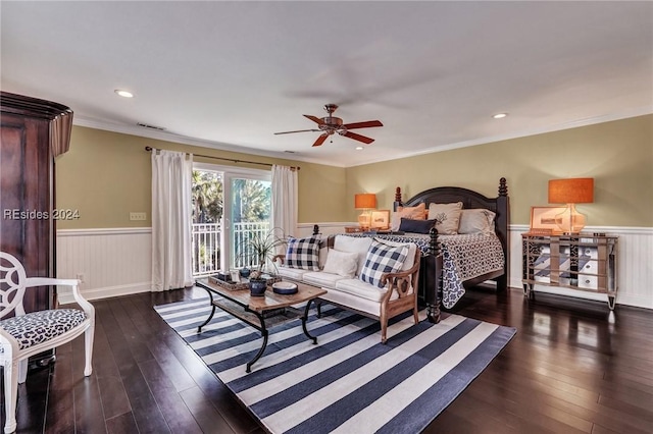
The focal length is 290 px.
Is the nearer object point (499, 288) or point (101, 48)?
point (101, 48)

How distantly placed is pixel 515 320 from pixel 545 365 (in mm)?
1067

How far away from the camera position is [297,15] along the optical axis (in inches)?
73.9

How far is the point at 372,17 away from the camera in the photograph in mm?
1895

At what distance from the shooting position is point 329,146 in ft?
18.1

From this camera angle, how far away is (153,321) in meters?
3.27

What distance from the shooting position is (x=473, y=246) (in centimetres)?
393

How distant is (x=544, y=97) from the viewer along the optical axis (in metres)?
3.21

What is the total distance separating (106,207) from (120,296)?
134cm

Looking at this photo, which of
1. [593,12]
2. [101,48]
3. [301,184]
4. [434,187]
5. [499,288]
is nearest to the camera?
[593,12]

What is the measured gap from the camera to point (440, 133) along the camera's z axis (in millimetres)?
4699

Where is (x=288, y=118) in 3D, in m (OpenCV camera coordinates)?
(-0.52, -1.34, 3.92)

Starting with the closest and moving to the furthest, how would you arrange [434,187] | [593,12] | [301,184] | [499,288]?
[593,12], [499,288], [434,187], [301,184]

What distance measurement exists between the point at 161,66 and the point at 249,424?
113 inches

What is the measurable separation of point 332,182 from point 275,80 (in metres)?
4.55

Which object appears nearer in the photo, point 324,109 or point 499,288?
point 324,109

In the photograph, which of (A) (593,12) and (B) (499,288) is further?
(B) (499,288)

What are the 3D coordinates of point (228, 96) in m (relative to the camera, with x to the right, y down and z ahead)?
(-1.09, -1.34, 3.19)

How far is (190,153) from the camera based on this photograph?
16.2 feet

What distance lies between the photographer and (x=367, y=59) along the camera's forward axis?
2.41 meters

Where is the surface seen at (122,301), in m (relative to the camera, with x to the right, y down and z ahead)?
(-2.85, 1.18, 4.02)

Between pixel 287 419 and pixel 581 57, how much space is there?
351 cm

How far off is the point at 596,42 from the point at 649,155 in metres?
2.52
